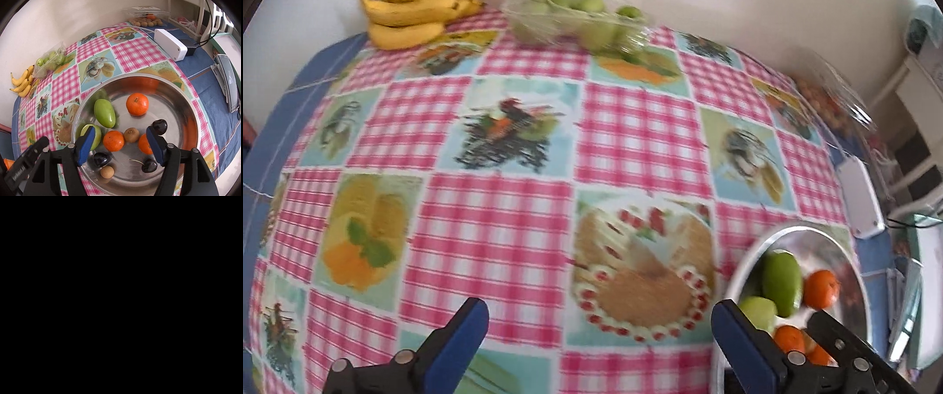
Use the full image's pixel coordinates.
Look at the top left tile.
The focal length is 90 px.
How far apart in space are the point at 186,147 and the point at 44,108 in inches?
15.86

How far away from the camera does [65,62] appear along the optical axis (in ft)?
0.952

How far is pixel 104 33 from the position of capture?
307 mm

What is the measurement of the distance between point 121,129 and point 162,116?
8.2 cm

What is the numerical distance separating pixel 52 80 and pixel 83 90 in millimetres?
187

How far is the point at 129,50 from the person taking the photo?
23.5cm

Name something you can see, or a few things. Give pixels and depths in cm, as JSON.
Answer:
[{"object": "steel bowl", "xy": [188, 105], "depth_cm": 12.7}, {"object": "small brown fruit", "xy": [131, 135], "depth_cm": 14.0}]

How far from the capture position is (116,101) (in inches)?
7.42

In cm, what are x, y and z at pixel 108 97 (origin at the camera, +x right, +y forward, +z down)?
(-2.3, 18.7, -1.3)

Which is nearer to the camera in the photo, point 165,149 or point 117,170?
point 165,149

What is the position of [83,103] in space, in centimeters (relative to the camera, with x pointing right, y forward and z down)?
(-7.0, 16.9, 0.1)

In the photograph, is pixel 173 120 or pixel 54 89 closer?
pixel 173 120

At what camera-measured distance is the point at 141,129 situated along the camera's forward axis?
16.3 centimetres

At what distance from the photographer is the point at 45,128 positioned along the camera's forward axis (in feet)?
0.701

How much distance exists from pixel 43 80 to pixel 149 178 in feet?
1.637

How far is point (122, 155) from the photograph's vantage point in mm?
153

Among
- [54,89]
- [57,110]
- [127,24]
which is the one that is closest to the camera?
[57,110]

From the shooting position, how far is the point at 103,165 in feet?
0.459
